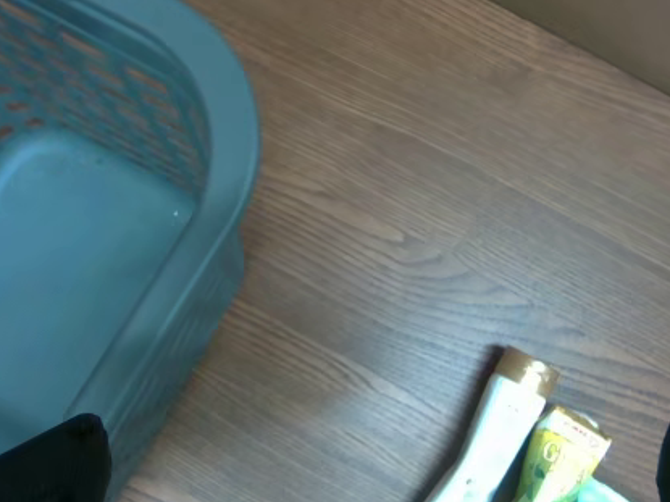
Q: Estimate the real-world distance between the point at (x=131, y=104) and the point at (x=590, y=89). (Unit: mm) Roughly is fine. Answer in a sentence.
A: It's about 426mm.
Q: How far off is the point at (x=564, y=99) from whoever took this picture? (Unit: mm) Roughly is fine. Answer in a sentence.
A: It's roughly 502mm from the lens.
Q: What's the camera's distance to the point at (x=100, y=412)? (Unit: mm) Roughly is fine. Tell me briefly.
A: About 188mm from the camera.
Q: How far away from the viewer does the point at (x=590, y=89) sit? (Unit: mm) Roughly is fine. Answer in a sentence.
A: It's roughly 504mm from the lens.
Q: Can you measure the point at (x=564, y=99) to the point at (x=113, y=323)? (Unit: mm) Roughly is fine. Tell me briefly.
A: roughly 460mm
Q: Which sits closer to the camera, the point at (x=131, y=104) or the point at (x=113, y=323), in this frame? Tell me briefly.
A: The point at (x=131, y=104), it seems.
